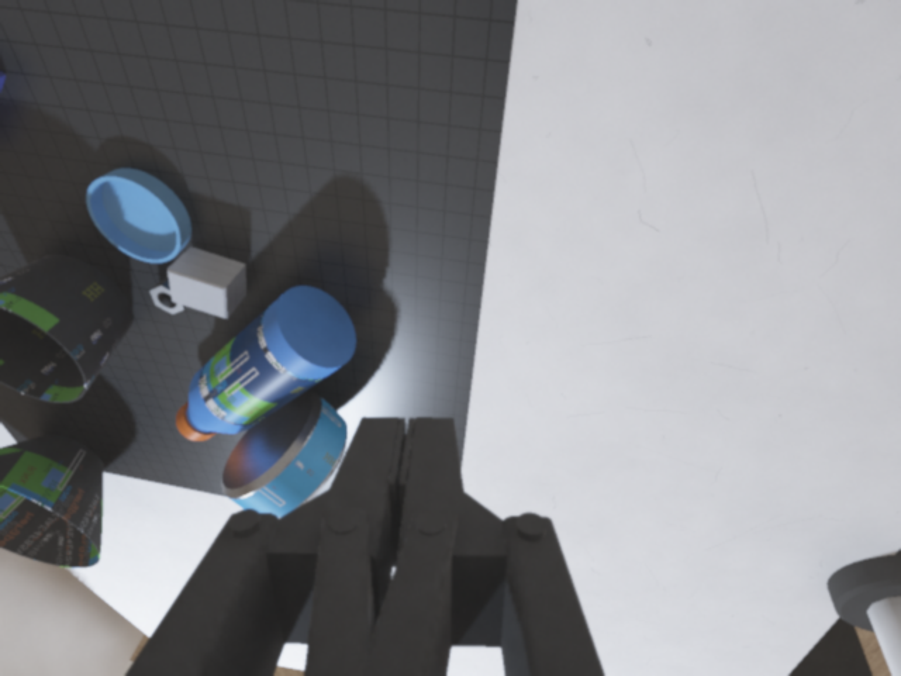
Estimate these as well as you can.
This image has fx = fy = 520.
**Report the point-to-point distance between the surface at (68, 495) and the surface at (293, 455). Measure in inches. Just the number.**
10.2

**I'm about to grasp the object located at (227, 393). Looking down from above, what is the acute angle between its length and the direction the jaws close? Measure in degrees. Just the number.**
44

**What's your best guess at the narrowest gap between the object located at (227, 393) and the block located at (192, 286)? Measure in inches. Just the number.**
0.4

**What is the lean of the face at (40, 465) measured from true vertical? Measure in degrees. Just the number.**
33

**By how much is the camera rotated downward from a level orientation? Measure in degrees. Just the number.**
48

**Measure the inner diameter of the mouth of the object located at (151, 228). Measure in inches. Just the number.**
1.9

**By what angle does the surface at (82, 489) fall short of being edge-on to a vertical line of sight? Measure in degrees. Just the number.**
33

